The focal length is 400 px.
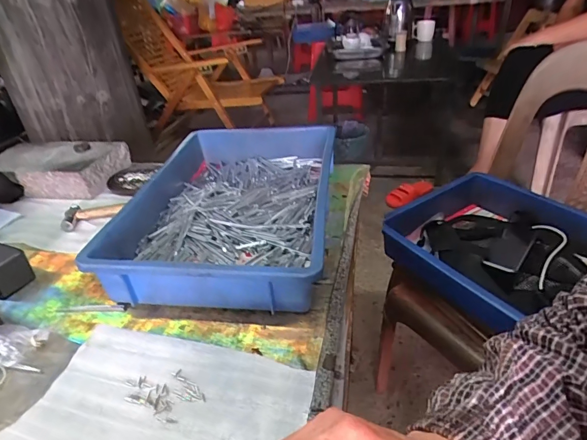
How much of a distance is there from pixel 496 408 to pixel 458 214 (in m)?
0.63

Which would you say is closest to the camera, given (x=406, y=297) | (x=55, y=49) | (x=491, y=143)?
(x=406, y=297)

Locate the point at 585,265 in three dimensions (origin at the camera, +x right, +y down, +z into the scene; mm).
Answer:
(490, 76, 672)

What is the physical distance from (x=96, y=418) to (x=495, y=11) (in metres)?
2.59

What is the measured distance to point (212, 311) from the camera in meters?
0.49

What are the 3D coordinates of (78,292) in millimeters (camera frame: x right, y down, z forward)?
(-296, 100, 552)

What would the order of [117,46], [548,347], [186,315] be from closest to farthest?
1. [548,347]
2. [186,315]
3. [117,46]

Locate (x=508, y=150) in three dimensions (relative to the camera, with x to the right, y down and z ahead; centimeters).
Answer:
(45.7, -14.9, 85.3)

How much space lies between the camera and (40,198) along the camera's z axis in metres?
0.78

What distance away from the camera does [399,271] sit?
74.8 cm

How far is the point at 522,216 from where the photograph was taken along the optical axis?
74.4cm

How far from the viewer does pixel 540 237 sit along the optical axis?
0.69m

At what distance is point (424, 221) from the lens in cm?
79.6

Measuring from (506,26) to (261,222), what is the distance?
6.728ft

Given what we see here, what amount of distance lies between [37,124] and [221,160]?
126.8 cm

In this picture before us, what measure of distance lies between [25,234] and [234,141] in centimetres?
41.5

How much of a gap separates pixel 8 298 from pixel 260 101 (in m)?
1.89

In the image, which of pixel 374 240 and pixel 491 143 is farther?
pixel 374 240

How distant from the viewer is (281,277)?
0.43 m

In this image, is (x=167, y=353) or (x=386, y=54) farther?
(x=386, y=54)

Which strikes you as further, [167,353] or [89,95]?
[89,95]

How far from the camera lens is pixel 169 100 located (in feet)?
7.60

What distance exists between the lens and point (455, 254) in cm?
64.9
